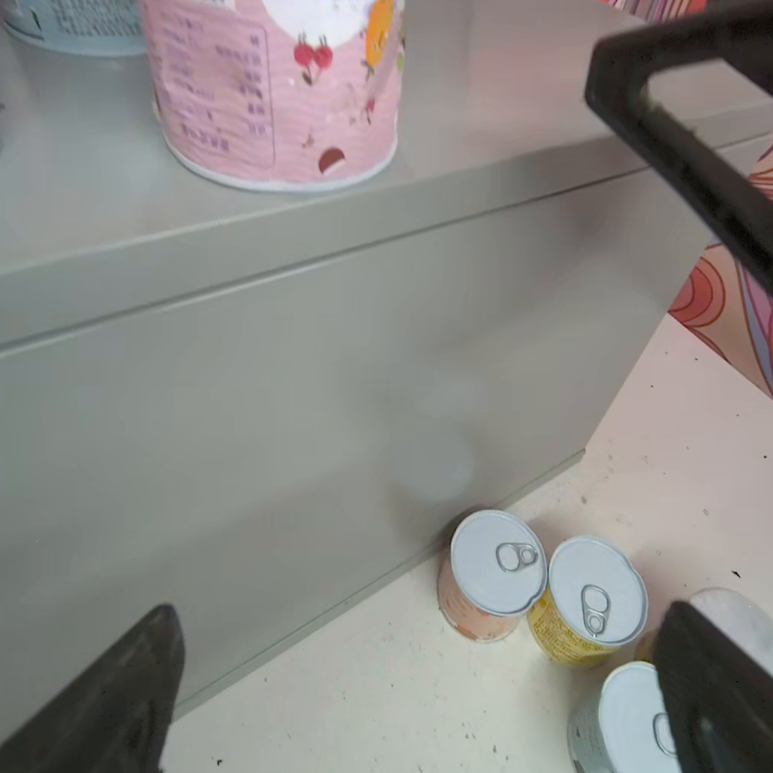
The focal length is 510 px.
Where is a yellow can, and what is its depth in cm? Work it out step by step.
Pixel: (588, 615)
Edges: (535, 639), (630, 566)
Size in pixels = sqrt((630 - 535)^2 + (639 - 566)^2) = 120 px
True size ≈ 9.1 cm
Depth = focal length * true size / size in pixels = 510 * 9.1 / 120 = 38.7 cm
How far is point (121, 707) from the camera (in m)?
0.076
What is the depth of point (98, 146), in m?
0.150
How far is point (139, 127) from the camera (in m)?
0.161
